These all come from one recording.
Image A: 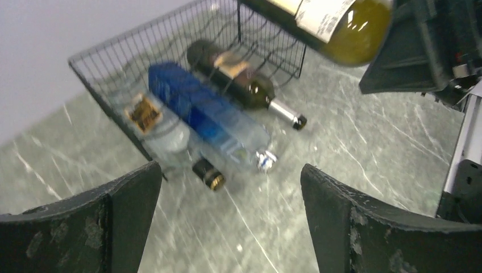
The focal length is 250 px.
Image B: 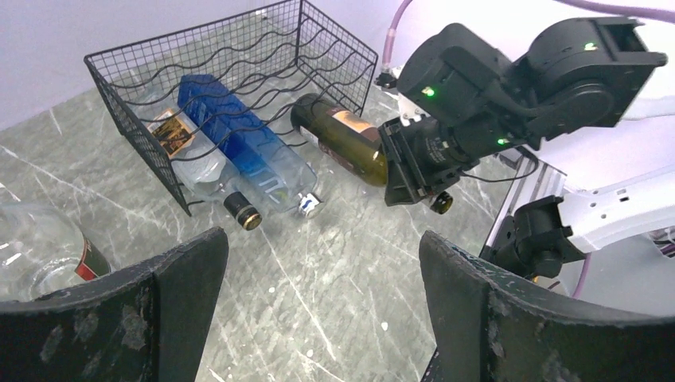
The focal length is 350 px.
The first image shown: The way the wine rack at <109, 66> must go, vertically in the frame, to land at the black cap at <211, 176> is down.
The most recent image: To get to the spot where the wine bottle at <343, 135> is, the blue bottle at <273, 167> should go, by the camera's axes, 10.0 cm to the right, 4.7 cm up and 0.1 cm forward.
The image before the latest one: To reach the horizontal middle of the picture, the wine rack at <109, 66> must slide right.
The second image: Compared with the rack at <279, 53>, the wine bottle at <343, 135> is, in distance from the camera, closer.
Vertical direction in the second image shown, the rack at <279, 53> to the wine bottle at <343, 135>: down.
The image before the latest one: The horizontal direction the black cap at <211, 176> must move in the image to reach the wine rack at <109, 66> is left.
